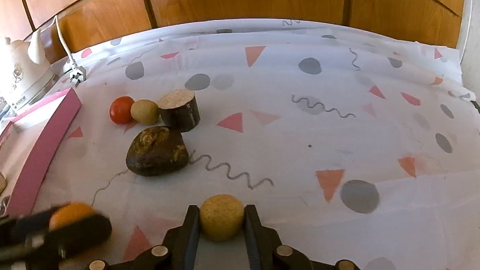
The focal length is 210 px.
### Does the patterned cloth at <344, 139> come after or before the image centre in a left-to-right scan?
After

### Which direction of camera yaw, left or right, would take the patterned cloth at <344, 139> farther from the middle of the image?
Left

